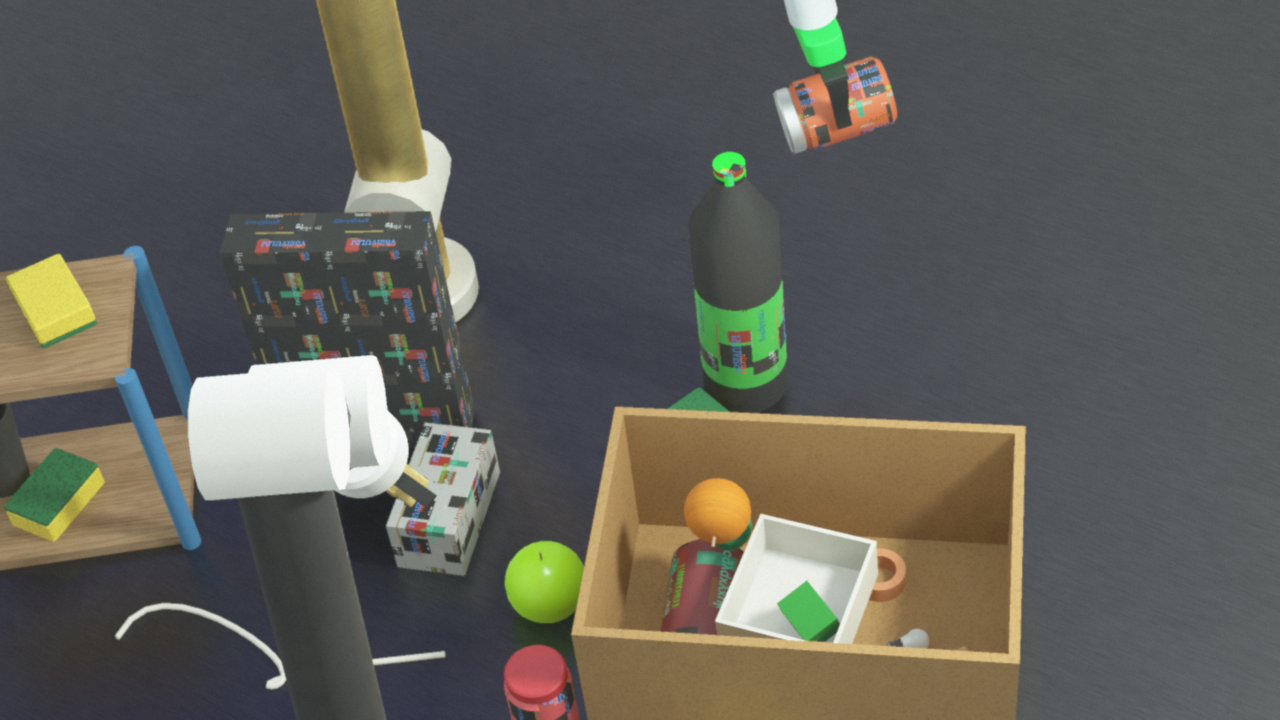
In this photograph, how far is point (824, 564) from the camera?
1.98 meters

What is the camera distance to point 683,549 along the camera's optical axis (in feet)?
6.60

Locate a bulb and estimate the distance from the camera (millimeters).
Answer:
(912, 640), 1980 millimeters

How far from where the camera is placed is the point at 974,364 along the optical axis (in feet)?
7.32

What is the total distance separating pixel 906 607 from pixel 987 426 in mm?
201

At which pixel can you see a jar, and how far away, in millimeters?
(816, 110), 2070 millimeters

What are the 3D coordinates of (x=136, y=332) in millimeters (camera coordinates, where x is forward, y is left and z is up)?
(2373, 559, 31)

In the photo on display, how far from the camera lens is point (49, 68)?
2.70 metres

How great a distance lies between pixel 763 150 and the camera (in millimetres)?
2483

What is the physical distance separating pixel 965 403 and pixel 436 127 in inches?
29.78

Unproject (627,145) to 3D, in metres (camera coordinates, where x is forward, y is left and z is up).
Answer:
(2.510, 0.015, 0.252)

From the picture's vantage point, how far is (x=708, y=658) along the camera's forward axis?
6.024ft

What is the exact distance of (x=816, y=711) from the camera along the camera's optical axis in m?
1.87

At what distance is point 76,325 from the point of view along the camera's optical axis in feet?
6.60

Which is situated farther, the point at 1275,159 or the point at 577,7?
the point at 577,7

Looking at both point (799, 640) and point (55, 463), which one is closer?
point (799, 640)

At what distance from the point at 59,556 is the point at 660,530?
60.8 cm

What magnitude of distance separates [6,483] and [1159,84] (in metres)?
1.37
